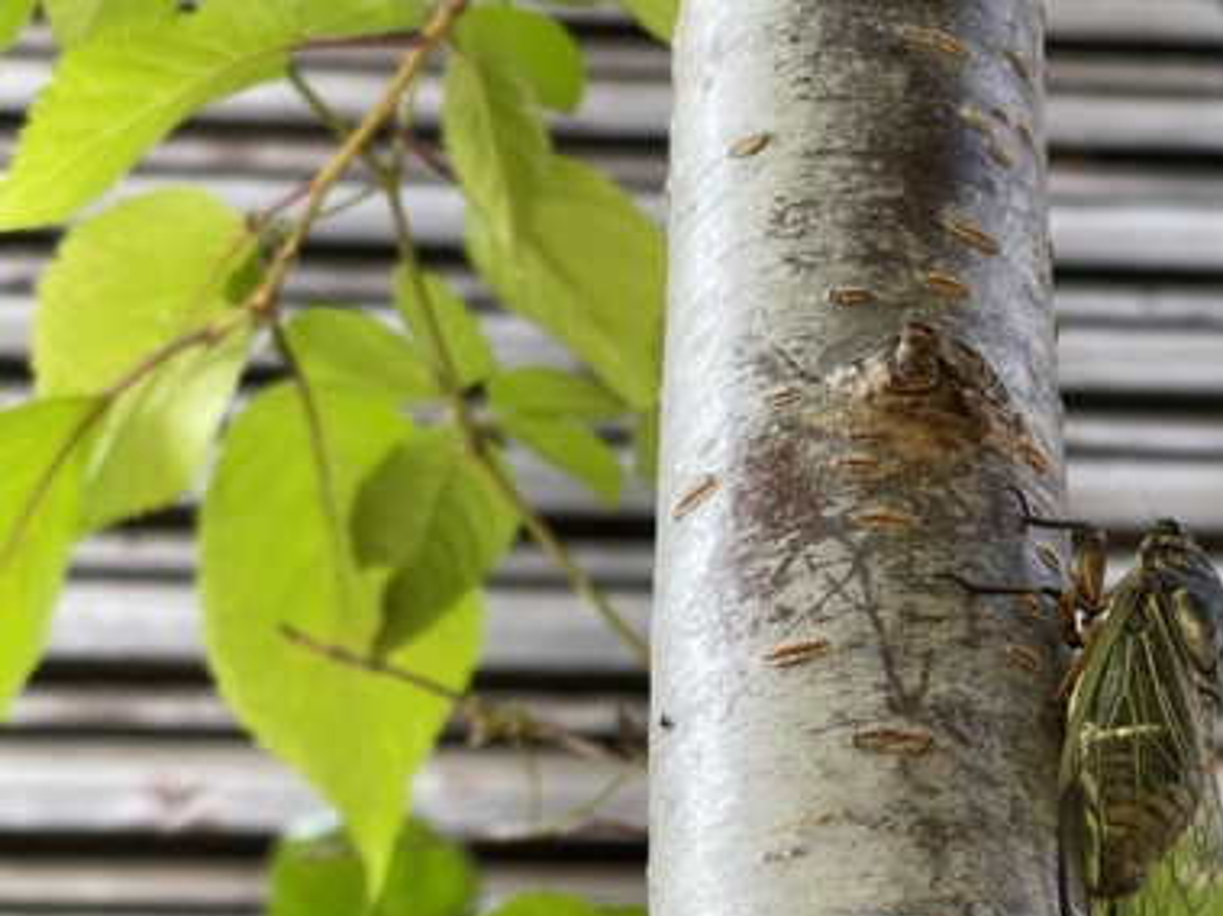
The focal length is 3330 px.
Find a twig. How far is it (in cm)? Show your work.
Position in the image: (469, 704)
Edge pixels: (282, 630), (634, 766)
Span in the image = sqrt((634 - 282)**2 + (766 - 630)**2) = 377 px
True span ~ 5.9 cm
Depth = focal length * true span / span in the image = 3330 * 5.9 / 377 = 52.1 cm
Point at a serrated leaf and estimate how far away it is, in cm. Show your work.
Position in the image: (324, 604)
Edge pixels: (266, 391), (382, 882)
Span in the image = sqrt((382 - 266)**2 + (882 - 391)**2) = 505 px
True span ~ 7.5 cm
Depth = focal length * true span / span in the image = 3330 * 7.5 / 505 = 49.5 cm
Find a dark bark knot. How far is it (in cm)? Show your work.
Position in the image: (940, 391)
Edge pixels: (856, 359), (1040, 449)
Span in the image = sqrt((1040 - 856)**2 + (449 - 359)**2) = 205 px
True span ~ 2.0 cm
Depth = focal length * true span / span in the image = 3330 * 2.0 / 205 = 32.5 cm
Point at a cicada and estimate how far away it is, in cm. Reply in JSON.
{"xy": [1140, 782], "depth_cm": 33.5}
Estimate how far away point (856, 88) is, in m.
0.341
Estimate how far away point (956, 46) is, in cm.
34.8
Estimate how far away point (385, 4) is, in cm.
41.0
